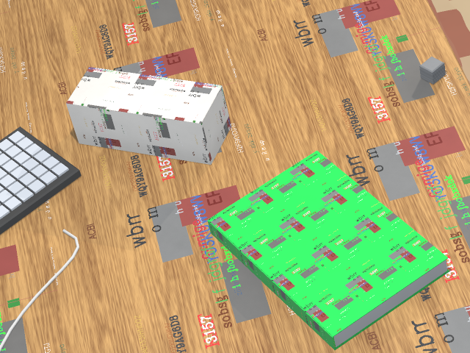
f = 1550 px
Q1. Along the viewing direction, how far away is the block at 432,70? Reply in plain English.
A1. The block at 432,70 lies at roughly 6.5 feet from the camera.

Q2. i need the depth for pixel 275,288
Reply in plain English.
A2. In camera coordinates, pixel 275,288 has a depth of 5.8 feet.

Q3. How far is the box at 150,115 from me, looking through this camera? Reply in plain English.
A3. From where the picture was taken, the box at 150,115 is about 6.3 feet away.

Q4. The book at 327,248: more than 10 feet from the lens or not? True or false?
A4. False.

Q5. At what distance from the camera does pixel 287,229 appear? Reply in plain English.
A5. From the lens, pixel 287,229 is about 5.9 feet away.

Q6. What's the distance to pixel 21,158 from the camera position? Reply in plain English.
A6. The distance from the camera to pixel 21,158 is 6.5 feet.

